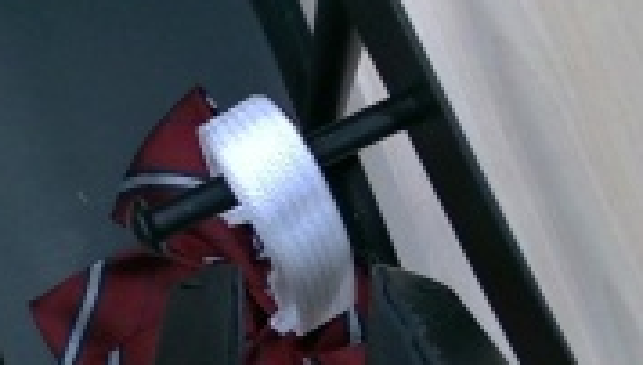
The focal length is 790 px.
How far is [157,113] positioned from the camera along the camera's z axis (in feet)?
0.952

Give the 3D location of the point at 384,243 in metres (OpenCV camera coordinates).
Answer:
(0.021, 0.021, 0.269)

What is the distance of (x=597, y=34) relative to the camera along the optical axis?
31.2 centimetres

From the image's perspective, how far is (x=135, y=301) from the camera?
0.881ft

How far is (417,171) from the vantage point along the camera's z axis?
296 mm

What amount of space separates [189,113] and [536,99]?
128mm

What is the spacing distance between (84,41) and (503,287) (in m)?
0.243

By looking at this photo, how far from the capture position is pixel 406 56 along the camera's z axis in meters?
0.102

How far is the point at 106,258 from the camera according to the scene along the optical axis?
27.4 cm

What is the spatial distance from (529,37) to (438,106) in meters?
0.224

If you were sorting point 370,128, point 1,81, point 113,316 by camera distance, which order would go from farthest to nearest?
1. point 1,81
2. point 113,316
3. point 370,128

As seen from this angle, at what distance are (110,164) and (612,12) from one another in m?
0.195

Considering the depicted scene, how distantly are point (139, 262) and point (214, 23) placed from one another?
0.309ft

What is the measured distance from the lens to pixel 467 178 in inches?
3.98

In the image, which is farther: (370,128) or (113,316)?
(113,316)

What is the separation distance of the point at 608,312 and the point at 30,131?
0.220 meters

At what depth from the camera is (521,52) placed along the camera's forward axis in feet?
1.013

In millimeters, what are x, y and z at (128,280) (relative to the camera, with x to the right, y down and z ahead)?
(-69, 34, 270)

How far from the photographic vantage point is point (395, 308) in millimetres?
95

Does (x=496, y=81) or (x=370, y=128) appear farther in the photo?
(x=496, y=81)

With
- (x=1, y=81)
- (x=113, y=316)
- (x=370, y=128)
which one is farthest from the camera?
(x=1, y=81)

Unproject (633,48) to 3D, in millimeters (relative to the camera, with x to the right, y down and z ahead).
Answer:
(114, -48, 312)

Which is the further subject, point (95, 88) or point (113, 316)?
point (95, 88)
